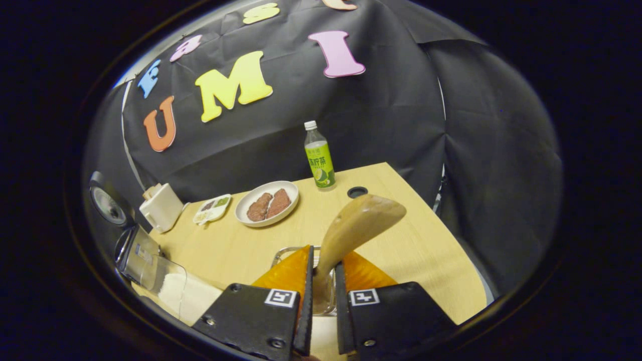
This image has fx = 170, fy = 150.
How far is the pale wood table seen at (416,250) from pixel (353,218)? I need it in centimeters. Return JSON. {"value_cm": 22}
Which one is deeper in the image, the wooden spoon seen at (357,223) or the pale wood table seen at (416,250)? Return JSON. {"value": "pale wood table"}
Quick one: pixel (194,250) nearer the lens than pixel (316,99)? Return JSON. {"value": true}
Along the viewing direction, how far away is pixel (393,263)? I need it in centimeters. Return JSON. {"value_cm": 20}
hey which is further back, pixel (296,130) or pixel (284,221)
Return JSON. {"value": "pixel (296,130)"}
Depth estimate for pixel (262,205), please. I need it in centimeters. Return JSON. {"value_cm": 44}
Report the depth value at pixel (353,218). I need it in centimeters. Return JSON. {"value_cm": 8}
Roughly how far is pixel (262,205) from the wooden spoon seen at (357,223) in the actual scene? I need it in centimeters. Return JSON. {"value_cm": 41}
